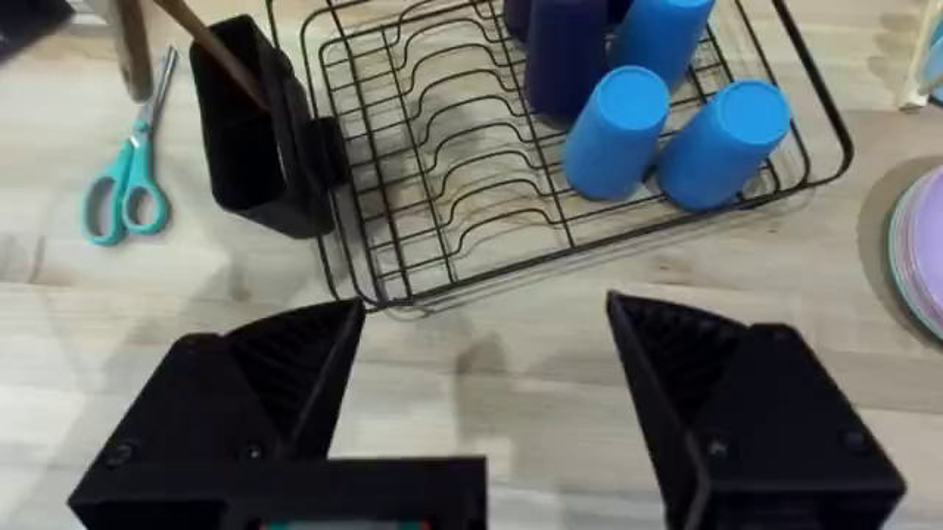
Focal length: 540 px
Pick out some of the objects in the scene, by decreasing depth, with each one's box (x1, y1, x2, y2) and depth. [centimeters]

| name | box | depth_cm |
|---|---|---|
| teal scissors | [81, 46, 178, 246] | 51.0 |
| black wire dish rack | [296, 0, 853, 309] | 50.0 |
| black utensil holder | [190, 15, 348, 239] | 46.2 |
| pastel plastic plate | [888, 171, 943, 340] | 44.1 |
| blue plastic cup | [609, 0, 716, 91] | 42.3 |
| blue plastic cup | [525, 0, 607, 122] | 41.5 |
| blue plastic cup | [563, 66, 670, 200] | 40.5 |
| wooden utensil | [153, 0, 268, 109] | 38.6 |
| blue plastic cup | [657, 81, 791, 211] | 38.4 |

